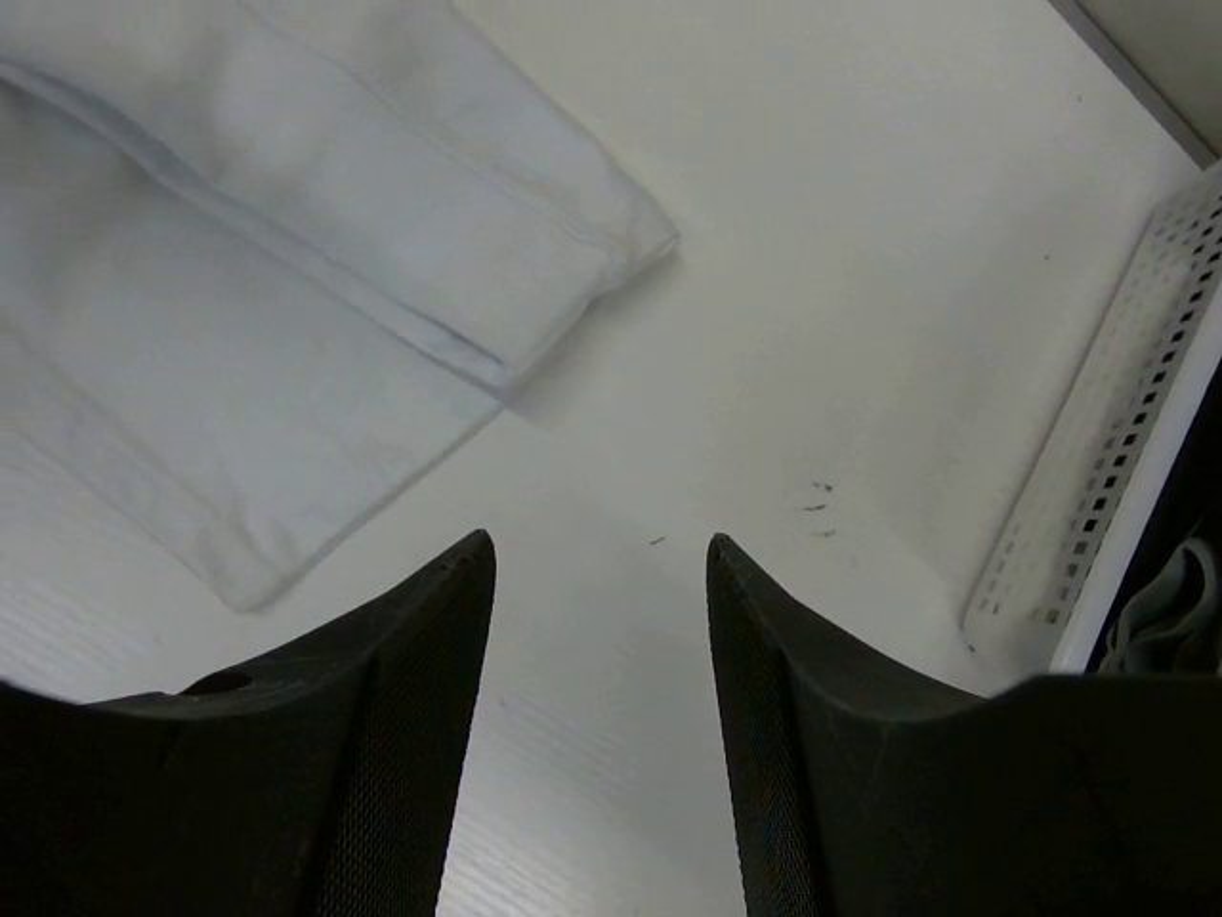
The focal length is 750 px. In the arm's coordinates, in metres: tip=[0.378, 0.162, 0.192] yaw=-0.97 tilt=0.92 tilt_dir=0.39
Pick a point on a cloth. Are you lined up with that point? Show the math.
Cloth: pixel (252, 339)
Where the gripper would land if lowered vertically: (508, 505)
Gap right in the picture ≈ -0.101 m
Gap up in the picture ≈ 0.067 m
Picture right, in the arm's axes = (cos(yaw), sin(yaw)) = (cos(-0.97), sin(-0.97)) = (0.565, -0.825)
Picture up, in the arm's axes = (-sin(yaw), cos(yaw)) = (0.825, 0.565)
Move = gap right × picture right + gap up × picture up = -0.101 × (0.565, -0.825) + 0.067 × (0.825, 0.565) = (-0.002, 0.121) m
Goal = tip + move = (0.378, 0.162) + (-0.002, 0.121) = (0.376, 0.283) m
Length of the move = √((-0.002)² + 0.121²) = 0.121 m
Lined up (within 0.02 m)? 0.121 ≥ 0.02, so no
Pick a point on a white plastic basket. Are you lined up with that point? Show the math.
White plastic basket: pixel (1045, 591)
Where the gripper would land if lowered vertically: (508, 505)
Gap right in the picture ≈ 0.221 m
Gap up in the picture ≈ -0.036 m
Picture right, in the arm's axes = (cos(yaw), sin(yaw)) = (cos(-0.97), sin(-0.97)) = (0.565, -0.825)
Picture up, in the arm's axes = (-sin(yaw), cos(yaw)) = (0.825, 0.565)
Move = gap right × picture right + gap up × picture up = 0.221 × (0.565, -0.825) + (-0.036) × (0.825, 0.565) = (0.095, -0.203) m
Goal = tip + move = (0.378, 0.162) + (0.095, -0.203) = (0.473, -0.041) m
Length of the move = √(0.095² + (-0.203)²) = 0.224 m
Lined up (within 0.02 m)? 0.224 ≥ 0.02, so no
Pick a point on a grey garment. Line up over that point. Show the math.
Grey garment: pixel (1169, 629)
Where the gripper would land if lowered vertically: (508, 505)
Gap right in the picture ≈ 0.237 m
Gap up in the picture ≈ -0.045 m
Picture right, in the arm's axes = (cos(yaw), sin(yaw)) = (cos(-0.97), sin(-0.97)) = (0.565, -0.825)
Picture up, in the arm's axes = (-sin(yaw), cos(yaw)) = (0.825, 0.565)
Move = gap right × picture right + gap up × picture up = 0.237 × (0.565, -0.825) + (-0.045) × (0.825, 0.565) = (0.097, -0.221) m
Goal = tip + move = (0.378, 0.162) + (0.097, -0.221) = (0.475, -0.059) m
Length of the move = √(0.097² + (-0.221)²) = 0.241 m
Lined up already (within 0.02 m)? 0.241 ≥ 0.02, so no
